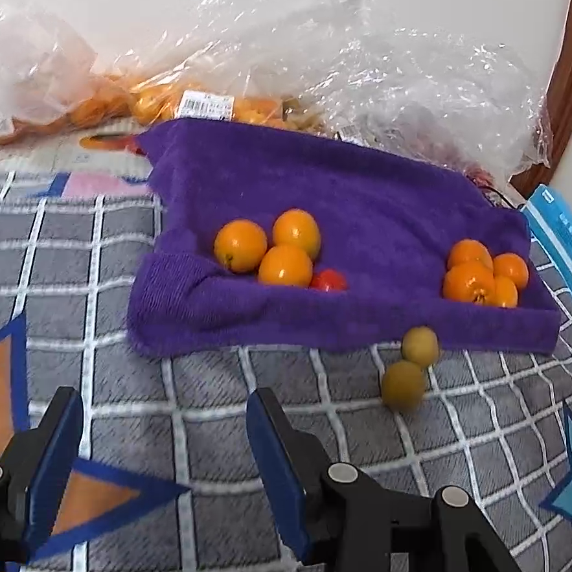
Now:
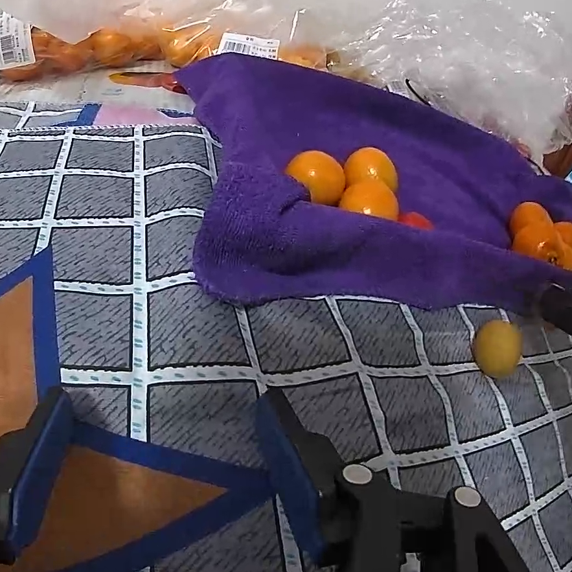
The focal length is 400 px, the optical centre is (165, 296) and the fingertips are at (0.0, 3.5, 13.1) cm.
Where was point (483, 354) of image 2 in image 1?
[388, 391]
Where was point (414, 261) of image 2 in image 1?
[317, 318]
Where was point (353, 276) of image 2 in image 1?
[266, 329]
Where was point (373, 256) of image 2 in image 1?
[276, 316]
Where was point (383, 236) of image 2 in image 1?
[281, 304]
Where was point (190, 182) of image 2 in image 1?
[135, 254]
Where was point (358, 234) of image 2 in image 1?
[257, 305]
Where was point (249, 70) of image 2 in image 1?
[197, 137]
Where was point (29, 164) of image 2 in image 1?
[8, 236]
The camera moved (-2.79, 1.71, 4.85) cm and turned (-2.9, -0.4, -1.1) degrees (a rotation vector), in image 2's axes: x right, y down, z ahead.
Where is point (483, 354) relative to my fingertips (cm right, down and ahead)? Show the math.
Same point in image 1: (388, 391)
Lens distortion: too large to triangulate
Estimated depth ≈ 14.0 cm
Right of the camera ≈ 14.7 cm
Down from the camera ≈ 2.7 cm
From the fingertips = (right, down, depth) - fingertips = (14.7, 2.7, 14.0) - (0.0, 3.5, 13.1) = (14.7, -0.8, 0.9) cm
Between the fingers? no
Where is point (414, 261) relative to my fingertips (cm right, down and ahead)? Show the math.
Same point in image 1: (317, 318)
Lens distortion: too large to triangulate
Estimated depth ≈ 14.8 cm
Right of the camera ≈ 10.8 cm
Down from the camera ≈ -1.5 cm
From the fingertips = (right, down, depth) - fingertips = (10.8, -1.5, 14.8) - (0.0, 3.5, 13.1) = (10.8, -5.0, 1.7) cm
Between the fingers? no
